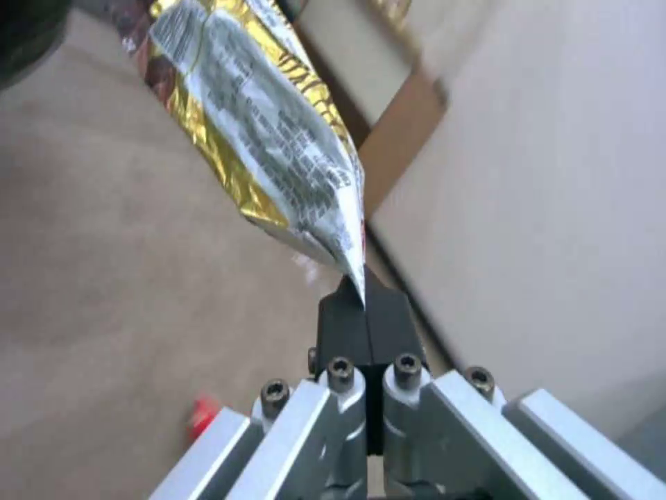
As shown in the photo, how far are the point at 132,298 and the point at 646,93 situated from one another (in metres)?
1.219

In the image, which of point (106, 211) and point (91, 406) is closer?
point (91, 406)

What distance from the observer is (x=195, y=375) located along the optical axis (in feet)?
1.497

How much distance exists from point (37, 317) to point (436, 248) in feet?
3.376

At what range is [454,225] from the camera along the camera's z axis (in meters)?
1.119

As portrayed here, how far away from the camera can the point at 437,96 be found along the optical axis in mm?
996

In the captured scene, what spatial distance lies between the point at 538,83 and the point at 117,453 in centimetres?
118.2

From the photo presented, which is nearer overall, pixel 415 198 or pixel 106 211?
pixel 106 211

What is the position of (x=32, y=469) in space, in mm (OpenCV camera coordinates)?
(-258, 143, 292)

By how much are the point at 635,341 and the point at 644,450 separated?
0.720ft

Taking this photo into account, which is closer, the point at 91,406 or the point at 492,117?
the point at 91,406

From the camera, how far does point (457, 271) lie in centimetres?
111.3

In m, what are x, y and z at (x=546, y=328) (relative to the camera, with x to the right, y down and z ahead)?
(0.623, 0.179, 0.990)

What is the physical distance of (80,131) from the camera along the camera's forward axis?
545 mm

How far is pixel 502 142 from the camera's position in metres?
1.051

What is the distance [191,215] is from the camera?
63.2 cm

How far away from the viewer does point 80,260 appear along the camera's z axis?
42.7 centimetres

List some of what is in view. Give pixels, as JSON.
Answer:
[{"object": "wrapper", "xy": [257, 132]}]
